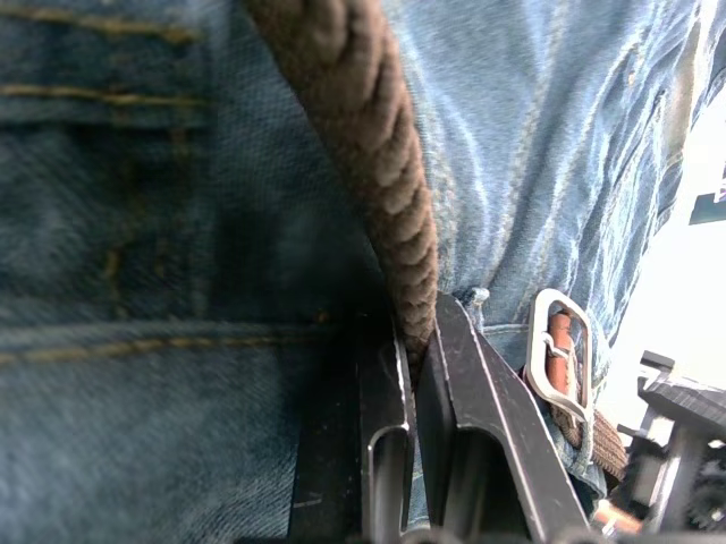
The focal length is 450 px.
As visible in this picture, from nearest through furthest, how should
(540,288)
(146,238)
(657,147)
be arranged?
(146,238) → (540,288) → (657,147)

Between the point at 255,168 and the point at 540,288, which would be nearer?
the point at 255,168

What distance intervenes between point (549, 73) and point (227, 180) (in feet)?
0.320

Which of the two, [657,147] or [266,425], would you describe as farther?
[657,147]

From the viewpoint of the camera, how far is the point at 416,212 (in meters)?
0.060

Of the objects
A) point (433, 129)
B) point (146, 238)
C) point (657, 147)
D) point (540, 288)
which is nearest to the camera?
point (146, 238)

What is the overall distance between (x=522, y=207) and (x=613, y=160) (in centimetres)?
7.9

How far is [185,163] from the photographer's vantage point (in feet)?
0.212

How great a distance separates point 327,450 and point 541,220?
0.337ft

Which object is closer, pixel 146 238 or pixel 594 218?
pixel 146 238

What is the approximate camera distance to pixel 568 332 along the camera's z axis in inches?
5.92

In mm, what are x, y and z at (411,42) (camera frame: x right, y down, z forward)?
(10, -41, 83)

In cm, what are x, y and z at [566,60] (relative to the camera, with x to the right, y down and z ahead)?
(6.0, -5.8, 12.6)

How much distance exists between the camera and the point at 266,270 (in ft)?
0.251

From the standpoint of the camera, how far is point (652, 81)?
20.5 cm

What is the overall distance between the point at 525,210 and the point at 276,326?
84 mm

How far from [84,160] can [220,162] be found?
1.8 cm

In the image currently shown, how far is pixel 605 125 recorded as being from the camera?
15.9 cm

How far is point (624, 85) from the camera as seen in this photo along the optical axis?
16.4 centimetres

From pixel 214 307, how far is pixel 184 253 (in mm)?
11

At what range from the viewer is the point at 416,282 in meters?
0.068

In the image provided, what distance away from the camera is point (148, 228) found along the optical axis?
0.064 m

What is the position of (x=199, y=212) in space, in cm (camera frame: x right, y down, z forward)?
(-2.4, -0.8, 6.7)
